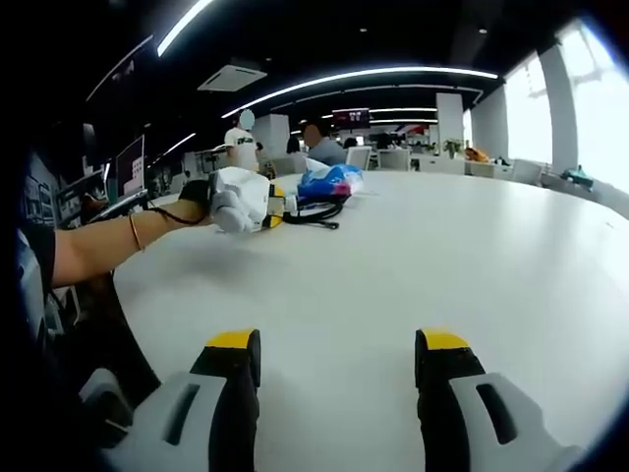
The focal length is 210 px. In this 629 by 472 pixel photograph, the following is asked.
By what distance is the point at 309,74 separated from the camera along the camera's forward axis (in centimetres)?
335.0

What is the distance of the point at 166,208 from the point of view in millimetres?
200

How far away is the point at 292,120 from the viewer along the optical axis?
17.481 ft

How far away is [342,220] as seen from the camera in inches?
14.68

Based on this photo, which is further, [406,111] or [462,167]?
[406,111]

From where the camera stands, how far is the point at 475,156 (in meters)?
2.43

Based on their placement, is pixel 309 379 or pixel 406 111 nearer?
pixel 309 379

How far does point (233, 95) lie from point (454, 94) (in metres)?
5.75

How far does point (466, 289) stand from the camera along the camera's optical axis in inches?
6.61

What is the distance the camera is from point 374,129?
514.6 centimetres

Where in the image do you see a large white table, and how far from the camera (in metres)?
(414, 266), 0.216 metres

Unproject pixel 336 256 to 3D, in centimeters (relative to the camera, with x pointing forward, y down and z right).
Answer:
(25.6, 2.0, 0.4)

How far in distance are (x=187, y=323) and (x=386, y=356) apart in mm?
180

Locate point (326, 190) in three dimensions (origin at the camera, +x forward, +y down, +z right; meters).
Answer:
(0.443, -0.108, -0.014)

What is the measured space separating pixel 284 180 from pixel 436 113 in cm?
562.8

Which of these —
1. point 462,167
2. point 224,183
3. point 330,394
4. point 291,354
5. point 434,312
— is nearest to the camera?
point 330,394

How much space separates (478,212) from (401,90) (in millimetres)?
6028

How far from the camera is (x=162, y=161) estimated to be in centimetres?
425.6
